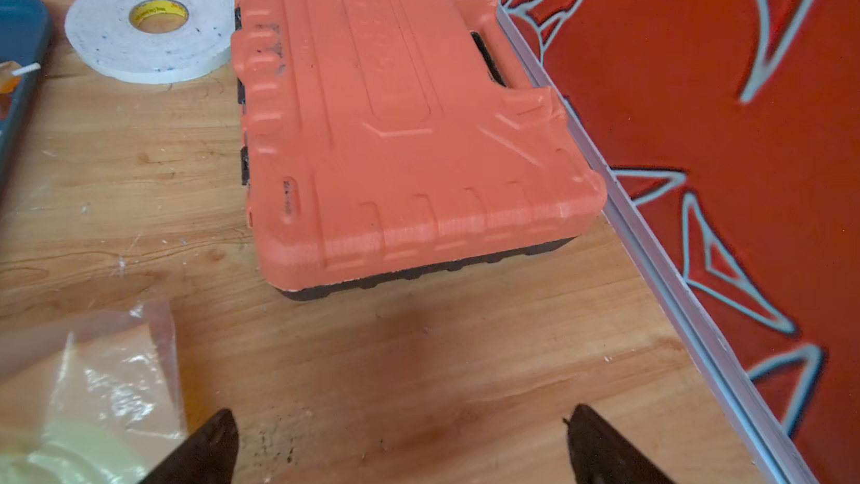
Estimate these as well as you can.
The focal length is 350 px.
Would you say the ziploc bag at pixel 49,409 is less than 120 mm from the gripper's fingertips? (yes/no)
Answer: No.
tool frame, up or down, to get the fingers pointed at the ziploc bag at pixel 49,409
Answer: Down.
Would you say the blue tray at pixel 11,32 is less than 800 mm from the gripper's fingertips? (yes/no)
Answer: Yes.
